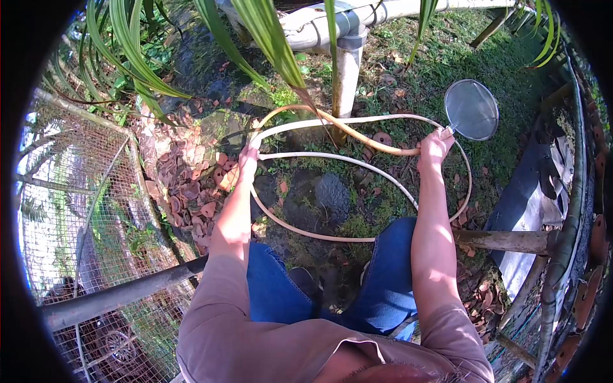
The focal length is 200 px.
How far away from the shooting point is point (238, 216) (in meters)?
0.440

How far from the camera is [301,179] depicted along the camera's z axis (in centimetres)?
76.7

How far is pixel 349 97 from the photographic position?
1.517 feet

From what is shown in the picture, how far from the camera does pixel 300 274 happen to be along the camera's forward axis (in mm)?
733

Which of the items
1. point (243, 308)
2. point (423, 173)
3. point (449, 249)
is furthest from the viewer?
point (423, 173)

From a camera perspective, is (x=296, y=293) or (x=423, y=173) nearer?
(x=423, y=173)

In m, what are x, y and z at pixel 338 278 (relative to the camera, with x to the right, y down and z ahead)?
(0.080, 0.326, 0.728)

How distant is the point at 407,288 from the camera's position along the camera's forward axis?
0.364 m

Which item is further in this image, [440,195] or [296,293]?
[296,293]

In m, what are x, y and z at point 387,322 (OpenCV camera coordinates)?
(0.166, 0.301, 0.377)

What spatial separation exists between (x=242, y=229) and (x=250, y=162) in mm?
228

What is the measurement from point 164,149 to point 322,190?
0.878 m

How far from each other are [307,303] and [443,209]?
401 millimetres

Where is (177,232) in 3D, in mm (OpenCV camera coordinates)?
(-730, 190, 816)

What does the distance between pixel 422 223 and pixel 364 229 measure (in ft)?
1.350

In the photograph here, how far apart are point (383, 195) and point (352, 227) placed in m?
0.182

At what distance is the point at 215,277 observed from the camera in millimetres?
253

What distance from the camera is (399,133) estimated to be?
79.0 cm

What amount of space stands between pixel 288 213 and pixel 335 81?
1.701ft

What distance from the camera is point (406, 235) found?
38.4 cm

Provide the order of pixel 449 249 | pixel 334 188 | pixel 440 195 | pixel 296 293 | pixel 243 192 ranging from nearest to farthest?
1. pixel 449 249
2. pixel 440 195
3. pixel 296 293
4. pixel 243 192
5. pixel 334 188

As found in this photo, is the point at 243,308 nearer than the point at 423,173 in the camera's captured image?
Yes

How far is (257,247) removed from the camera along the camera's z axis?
489 mm
